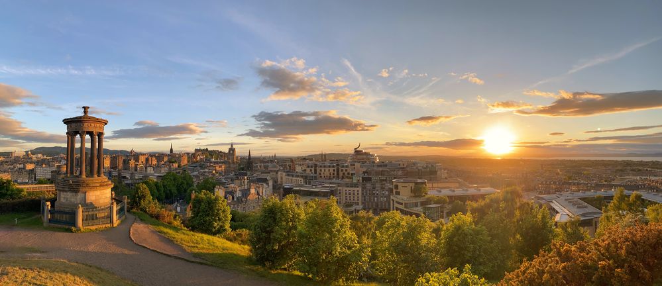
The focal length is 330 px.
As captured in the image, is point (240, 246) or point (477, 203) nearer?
point (240, 246)

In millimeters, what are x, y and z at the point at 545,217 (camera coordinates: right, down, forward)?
(17676, 6156, 27094)

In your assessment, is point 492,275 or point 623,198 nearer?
point 492,275

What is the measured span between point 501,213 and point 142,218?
104 ft

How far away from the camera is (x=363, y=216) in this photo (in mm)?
56250

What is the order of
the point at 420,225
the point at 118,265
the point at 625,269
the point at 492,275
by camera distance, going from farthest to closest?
the point at 492,275 > the point at 420,225 > the point at 118,265 > the point at 625,269

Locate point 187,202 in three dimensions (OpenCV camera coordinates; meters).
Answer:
(-34.32, 14.31, 78.31)

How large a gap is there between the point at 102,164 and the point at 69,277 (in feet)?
57.3

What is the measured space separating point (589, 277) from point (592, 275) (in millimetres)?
184

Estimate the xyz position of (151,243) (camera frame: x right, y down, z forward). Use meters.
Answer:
(-12.10, 6.77, 22.11)

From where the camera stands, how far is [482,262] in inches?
907

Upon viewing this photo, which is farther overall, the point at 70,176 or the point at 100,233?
the point at 70,176

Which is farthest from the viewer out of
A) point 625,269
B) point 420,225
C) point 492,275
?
point 492,275

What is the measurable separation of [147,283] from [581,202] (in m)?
69.7

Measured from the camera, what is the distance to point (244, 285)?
17.7 metres

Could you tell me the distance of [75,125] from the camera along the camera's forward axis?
26266 mm

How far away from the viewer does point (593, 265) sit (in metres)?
11.6

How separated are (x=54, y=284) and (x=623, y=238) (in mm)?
21512

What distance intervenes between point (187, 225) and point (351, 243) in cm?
2006

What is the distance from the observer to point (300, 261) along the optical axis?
20078 millimetres

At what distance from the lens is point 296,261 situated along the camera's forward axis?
69.2 feet

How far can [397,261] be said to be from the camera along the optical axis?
20.5 metres

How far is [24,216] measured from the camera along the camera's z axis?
2575 cm
